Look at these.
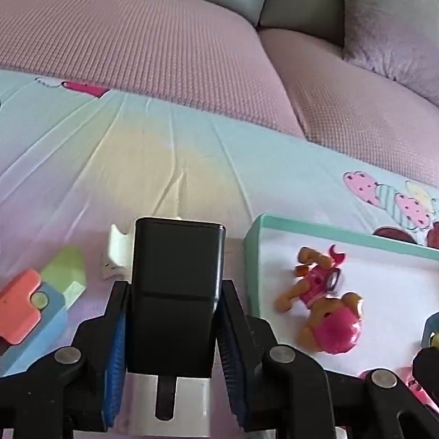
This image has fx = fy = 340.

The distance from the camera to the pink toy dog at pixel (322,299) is 20.9 cm.
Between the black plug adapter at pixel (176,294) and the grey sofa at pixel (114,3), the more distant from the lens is the grey sofa.
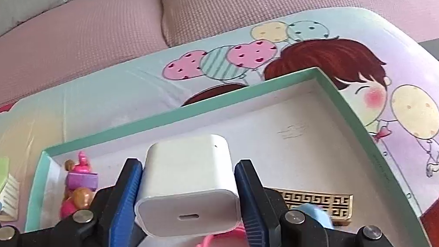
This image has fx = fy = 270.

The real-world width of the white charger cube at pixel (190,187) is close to 3.8 cm.
